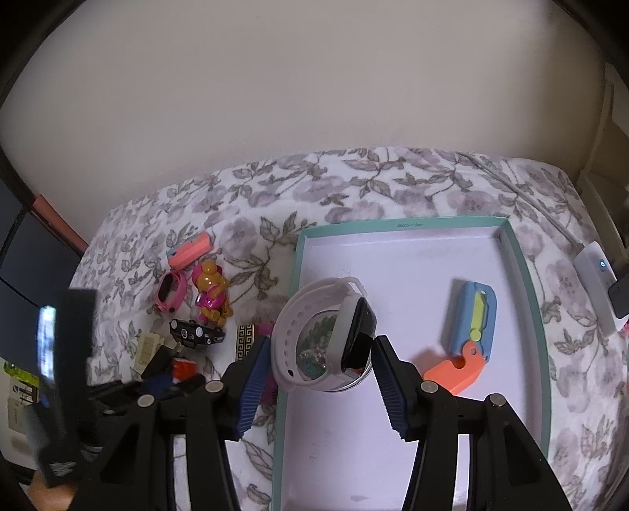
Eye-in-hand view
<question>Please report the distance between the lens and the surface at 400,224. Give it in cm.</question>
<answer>approx. 23.5 cm</answer>
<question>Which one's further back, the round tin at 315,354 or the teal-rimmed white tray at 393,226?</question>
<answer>the teal-rimmed white tray</answer>
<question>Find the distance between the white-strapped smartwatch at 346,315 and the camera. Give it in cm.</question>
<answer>approx. 10.5 cm</answer>
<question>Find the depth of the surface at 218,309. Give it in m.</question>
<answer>approx. 0.258 m</answer>
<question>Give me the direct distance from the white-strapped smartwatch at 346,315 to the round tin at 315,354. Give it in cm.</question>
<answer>approx. 4.0 cm</answer>
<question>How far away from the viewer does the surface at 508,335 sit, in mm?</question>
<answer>approx. 172 mm</answer>
